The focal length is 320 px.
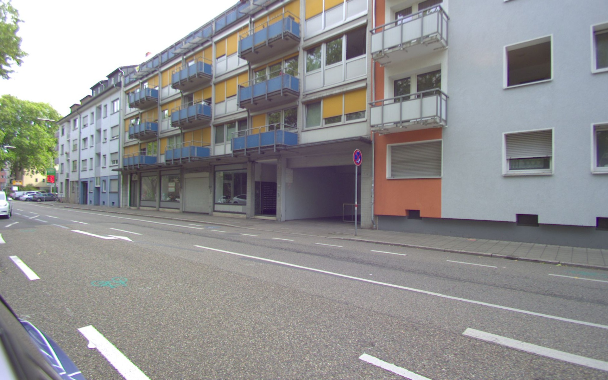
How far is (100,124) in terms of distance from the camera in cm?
3740

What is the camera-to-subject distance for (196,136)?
22965 mm

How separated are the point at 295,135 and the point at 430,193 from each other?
284 inches

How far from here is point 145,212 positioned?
25996 millimetres

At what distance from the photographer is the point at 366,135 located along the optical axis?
13.7 metres

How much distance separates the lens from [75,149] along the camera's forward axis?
44.2m

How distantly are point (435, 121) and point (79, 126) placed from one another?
157ft

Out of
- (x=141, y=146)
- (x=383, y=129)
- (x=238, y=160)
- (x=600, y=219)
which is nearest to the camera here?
(x=600, y=219)

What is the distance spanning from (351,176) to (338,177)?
1.51m

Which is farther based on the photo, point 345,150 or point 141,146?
point 141,146

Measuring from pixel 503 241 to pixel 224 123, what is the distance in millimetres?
16493

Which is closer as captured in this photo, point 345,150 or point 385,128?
point 385,128

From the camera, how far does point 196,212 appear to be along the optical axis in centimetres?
2273

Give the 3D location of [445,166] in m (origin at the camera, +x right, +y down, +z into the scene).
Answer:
(5.21, -0.78, 11.23)

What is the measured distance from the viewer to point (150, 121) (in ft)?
92.8

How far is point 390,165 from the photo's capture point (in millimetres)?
12828

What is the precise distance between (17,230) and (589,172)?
20.1 m

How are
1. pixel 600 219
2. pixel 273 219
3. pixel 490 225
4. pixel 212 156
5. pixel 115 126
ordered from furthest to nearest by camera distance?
1. pixel 115 126
2. pixel 212 156
3. pixel 273 219
4. pixel 490 225
5. pixel 600 219

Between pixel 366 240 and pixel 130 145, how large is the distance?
27.9 metres

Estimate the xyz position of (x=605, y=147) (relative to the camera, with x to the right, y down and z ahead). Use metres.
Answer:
(8.58, -1.14, 8.85)

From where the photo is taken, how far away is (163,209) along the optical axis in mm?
26074

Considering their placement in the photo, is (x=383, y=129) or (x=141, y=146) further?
(x=141, y=146)

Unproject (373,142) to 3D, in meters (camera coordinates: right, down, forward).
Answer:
(3.04, -1.83, 12.95)
